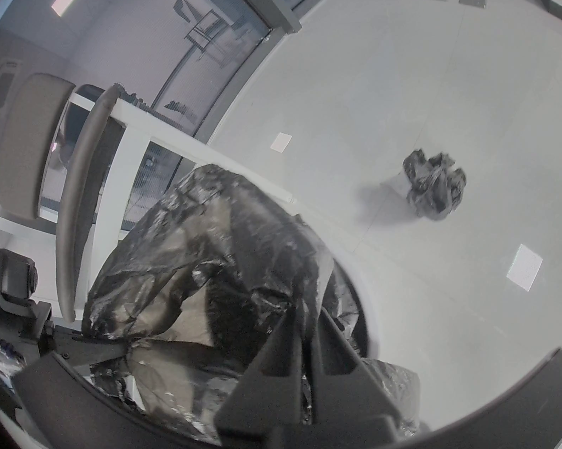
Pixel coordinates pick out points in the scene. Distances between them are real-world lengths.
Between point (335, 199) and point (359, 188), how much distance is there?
0.060 meters

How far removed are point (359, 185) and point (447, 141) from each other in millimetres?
225

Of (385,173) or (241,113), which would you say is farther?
(241,113)

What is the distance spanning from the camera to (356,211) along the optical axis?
1.241ft

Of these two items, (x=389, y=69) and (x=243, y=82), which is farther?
(x=243, y=82)

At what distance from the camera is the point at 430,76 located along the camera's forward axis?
290 mm

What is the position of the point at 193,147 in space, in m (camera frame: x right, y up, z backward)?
(-0.146, 0.123, -0.274)

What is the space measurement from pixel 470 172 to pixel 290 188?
0.435 metres

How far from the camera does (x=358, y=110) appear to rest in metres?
0.412

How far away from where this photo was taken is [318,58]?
1.788 feet

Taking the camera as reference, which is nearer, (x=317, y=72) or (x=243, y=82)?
(x=317, y=72)

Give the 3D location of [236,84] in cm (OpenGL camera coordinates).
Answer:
(-25.2, 71.2, -79.0)

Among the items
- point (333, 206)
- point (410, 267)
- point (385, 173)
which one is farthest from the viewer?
point (333, 206)

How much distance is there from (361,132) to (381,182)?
152 millimetres

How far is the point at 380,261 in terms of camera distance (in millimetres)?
332

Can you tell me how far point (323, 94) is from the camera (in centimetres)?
49.4

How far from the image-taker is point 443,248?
10.25 inches

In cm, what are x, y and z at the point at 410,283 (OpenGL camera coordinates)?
(24.1, -11.6, -28.8)

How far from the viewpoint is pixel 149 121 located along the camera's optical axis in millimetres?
211

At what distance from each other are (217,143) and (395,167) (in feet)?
2.601

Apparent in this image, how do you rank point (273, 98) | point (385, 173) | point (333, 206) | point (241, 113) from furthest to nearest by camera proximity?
point (241, 113) > point (273, 98) > point (333, 206) > point (385, 173)

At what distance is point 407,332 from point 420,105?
1.664 ft

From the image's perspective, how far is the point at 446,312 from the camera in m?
0.237
